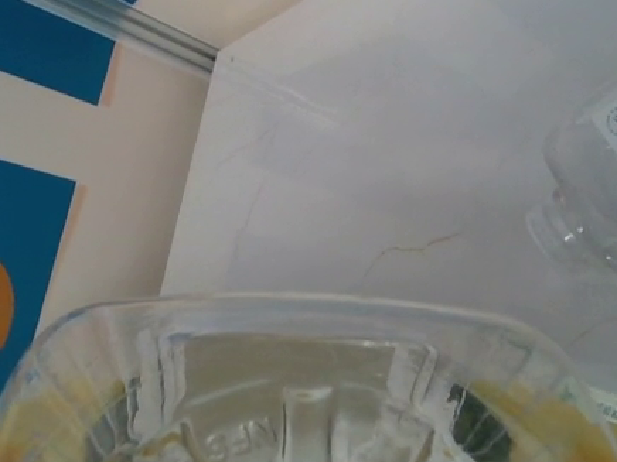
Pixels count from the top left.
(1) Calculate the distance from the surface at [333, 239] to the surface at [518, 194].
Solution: 17.1 cm.
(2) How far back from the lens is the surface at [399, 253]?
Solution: 40.4 cm.
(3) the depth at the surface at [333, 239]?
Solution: 46.9 cm.
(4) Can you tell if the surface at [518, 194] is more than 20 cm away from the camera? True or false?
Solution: True.
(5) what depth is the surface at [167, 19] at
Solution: 75.0 cm.
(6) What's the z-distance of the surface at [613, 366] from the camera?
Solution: 27.2 cm.
